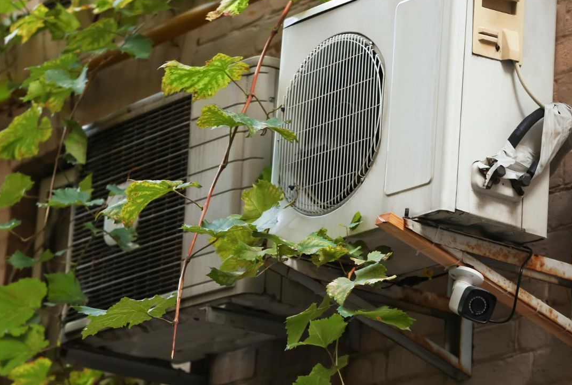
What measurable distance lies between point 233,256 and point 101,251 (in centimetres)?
155

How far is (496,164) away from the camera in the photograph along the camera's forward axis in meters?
4.61

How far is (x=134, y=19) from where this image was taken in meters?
7.30

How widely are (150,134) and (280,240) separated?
5.05 ft

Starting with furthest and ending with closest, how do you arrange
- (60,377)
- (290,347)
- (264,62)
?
(60,377)
(264,62)
(290,347)

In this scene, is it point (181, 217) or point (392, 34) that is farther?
point (181, 217)

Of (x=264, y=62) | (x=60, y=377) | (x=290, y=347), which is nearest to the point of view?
(x=290, y=347)

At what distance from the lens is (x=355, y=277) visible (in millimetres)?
5051

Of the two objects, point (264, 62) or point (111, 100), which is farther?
point (111, 100)

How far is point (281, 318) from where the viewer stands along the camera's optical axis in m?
6.03

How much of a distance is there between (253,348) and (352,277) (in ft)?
4.67

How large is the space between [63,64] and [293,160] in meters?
1.49

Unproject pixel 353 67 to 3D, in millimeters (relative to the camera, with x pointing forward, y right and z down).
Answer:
(5154, 141, -260)

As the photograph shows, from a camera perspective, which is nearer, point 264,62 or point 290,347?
point 290,347

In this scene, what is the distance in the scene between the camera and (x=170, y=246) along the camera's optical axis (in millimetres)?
6022

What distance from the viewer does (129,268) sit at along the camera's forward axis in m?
6.25

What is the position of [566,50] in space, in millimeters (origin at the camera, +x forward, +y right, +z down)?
(5551, 628, -317)

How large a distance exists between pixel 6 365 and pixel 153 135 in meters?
0.75

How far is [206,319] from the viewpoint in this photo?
5799 millimetres

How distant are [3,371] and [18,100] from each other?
210cm

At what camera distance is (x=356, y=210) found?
4938 mm

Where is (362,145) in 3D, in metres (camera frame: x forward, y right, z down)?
(4.99, 0.15, -0.09)

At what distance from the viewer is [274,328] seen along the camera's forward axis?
6.08 metres
